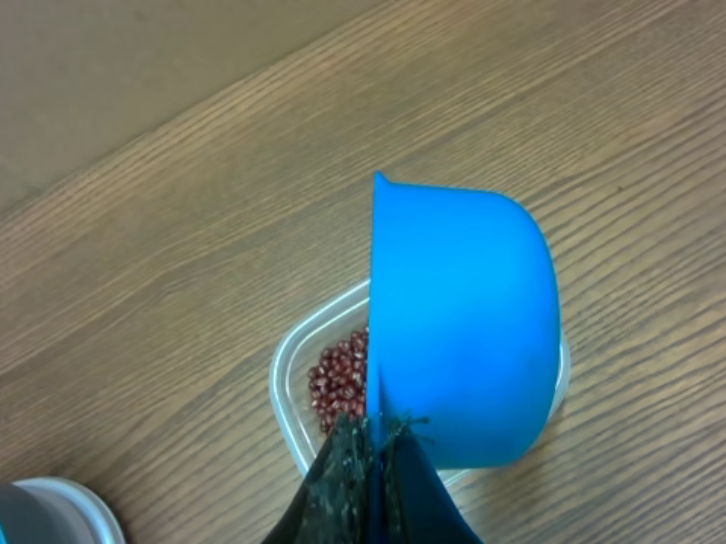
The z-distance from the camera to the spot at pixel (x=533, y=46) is 414 millimetres.
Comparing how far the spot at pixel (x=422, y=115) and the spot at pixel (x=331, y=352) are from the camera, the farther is the spot at pixel (x=422, y=115).
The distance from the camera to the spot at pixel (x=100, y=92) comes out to 424 millimetres.
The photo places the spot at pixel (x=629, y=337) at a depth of 314 millimetres.
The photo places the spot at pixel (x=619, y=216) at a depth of 344 millimetres.
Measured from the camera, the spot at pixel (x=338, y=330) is 306 millimetres away.
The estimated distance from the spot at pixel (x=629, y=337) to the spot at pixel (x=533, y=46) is 261 millimetres.
